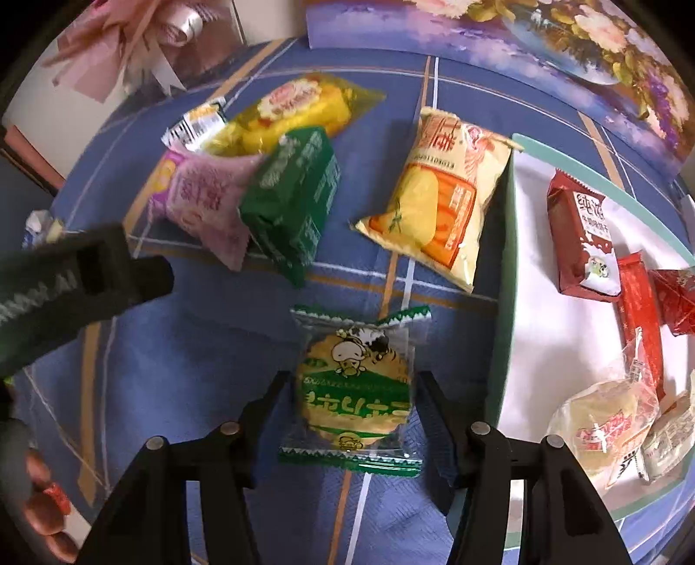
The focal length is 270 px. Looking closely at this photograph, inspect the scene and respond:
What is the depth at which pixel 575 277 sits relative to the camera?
0.103m

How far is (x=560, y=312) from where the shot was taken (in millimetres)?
115

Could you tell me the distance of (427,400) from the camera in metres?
0.094

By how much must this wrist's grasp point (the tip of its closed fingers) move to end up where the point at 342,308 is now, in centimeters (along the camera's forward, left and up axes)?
(0.0, 0.5, 3.5)

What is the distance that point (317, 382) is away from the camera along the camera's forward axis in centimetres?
10.0

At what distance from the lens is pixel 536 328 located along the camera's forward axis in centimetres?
11.5

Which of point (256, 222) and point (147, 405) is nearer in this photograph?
point (256, 222)

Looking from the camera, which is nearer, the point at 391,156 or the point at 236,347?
the point at 236,347

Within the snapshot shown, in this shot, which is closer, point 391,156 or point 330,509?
point 330,509

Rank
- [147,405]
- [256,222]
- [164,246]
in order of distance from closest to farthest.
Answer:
[256,222], [147,405], [164,246]

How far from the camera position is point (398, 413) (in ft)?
0.315

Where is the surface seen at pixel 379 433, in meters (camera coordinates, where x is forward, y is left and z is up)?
(0.096, -0.011, -0.050)

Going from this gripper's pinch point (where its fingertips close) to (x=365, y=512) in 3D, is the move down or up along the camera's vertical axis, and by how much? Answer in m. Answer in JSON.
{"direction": "down", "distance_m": 0.067}

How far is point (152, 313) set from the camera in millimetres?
138

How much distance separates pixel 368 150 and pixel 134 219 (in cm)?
19.9

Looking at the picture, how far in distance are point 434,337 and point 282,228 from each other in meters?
0.084

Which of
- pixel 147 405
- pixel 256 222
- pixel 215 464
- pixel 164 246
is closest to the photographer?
pixel 215 464

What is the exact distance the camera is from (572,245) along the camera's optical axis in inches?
4.16

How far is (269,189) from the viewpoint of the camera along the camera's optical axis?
98 mm

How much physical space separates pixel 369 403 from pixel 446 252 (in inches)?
2.77

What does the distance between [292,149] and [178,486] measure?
5.60 inches

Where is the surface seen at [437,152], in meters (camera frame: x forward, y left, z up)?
(0.105, -0.040, 0.071)

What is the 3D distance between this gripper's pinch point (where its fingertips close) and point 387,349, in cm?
3.5

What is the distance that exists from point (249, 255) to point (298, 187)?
55 millimetres

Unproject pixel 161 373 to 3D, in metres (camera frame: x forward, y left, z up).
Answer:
(0.128, 0.116, -0.042)

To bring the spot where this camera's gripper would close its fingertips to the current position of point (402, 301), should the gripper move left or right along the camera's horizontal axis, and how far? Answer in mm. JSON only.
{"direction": "right", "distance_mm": 24}

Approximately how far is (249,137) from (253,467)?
160 millimetres
